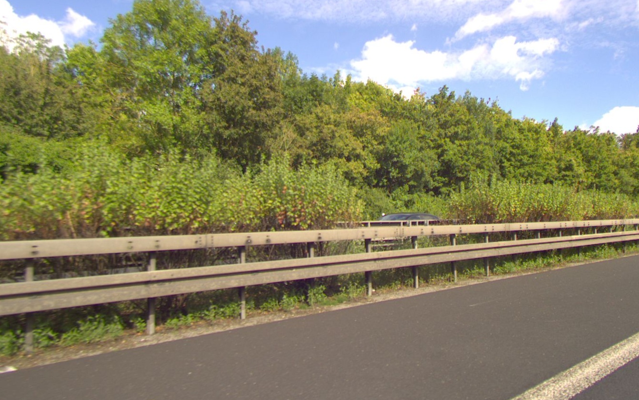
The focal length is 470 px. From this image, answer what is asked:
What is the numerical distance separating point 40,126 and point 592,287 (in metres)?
27.5

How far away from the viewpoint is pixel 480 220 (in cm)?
1231

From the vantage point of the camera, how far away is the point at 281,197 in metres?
7.68

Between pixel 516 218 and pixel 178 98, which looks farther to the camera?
pixel 178 98

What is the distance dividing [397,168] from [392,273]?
26.1m

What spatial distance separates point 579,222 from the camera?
45.9 feet

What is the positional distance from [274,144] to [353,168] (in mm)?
6365

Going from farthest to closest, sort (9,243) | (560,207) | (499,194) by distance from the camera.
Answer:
1. (560,207)
2. (499,194)
3. (9,243)

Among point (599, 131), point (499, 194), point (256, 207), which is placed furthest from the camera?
point (599, 131)

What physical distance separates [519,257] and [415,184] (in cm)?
2812

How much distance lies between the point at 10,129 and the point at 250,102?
12724mm

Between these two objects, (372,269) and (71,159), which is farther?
(71,159)

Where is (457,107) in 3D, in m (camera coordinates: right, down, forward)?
(12.36, -7.96, 41.87)

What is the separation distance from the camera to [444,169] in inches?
1754

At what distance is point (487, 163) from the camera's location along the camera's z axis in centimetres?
4158

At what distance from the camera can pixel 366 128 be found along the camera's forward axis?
35441 mm

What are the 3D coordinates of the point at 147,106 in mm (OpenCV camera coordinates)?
(-8464, -4412, 23589)

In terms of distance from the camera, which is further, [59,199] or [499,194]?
[499,194]

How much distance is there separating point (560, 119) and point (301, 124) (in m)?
43.7

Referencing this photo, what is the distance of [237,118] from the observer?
28.0 metres

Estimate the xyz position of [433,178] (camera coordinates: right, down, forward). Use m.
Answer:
(9.39, -1.71, 38.48)

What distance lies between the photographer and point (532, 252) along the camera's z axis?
1314 centimetres

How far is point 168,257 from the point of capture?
7632 millimetres
